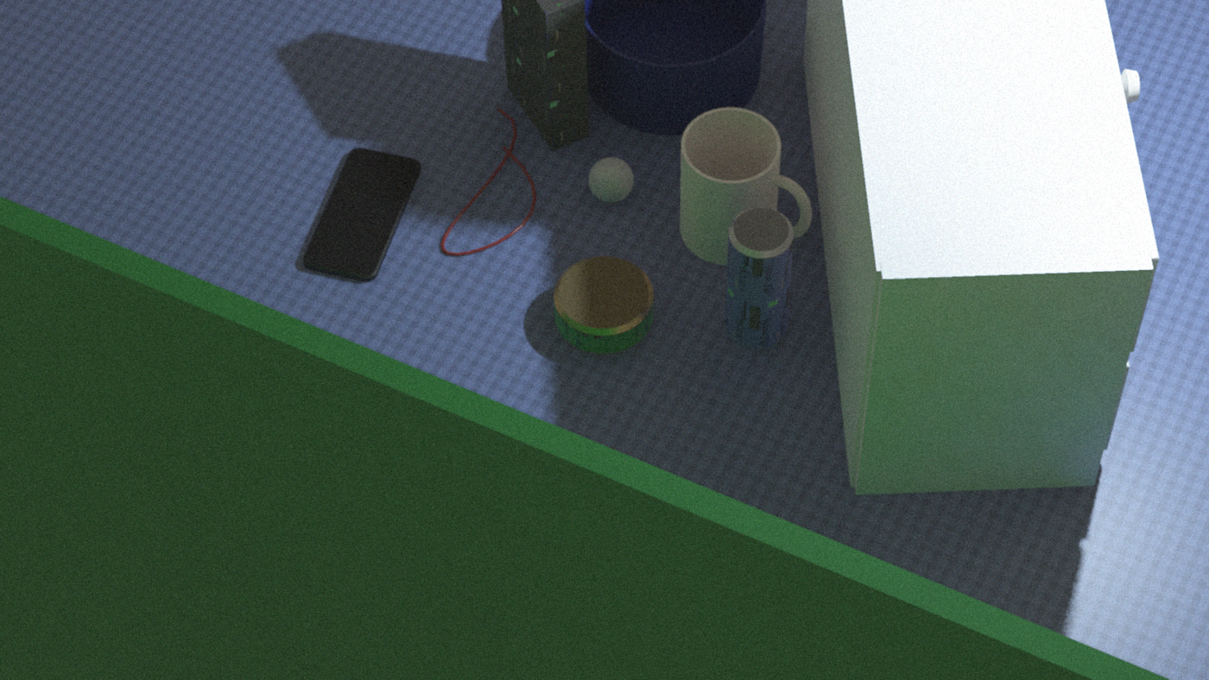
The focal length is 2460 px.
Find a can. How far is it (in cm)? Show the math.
Pixel: (604, 305)
Edges: (554, 304), (653, 304)
Span in the image = 653 − 554 = 99 px
Real span ≈ 8.3 cm
Distance = focal length × real span ÷ span in the image = 2460 × 8.3 ÷ 99 = 206.2 cm
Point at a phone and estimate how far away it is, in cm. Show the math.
Pixel: (362, 215)
Edges: (328, 200), (397, 228)
Span in the image = √((397 − 328)² + (228 − 200)²) = 74 px
Real span ≈ 6.9 cm
Distance = focal length × real span ÷ span in the image = 2460 × 6.9 ÷ 74 = 229.4 cm
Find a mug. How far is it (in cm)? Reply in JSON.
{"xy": [730, 158], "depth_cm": 215.4}
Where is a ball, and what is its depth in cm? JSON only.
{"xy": [610, 179], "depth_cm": 215.8}
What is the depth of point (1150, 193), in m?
2.185
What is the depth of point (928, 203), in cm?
181.0
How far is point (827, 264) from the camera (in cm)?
212.9
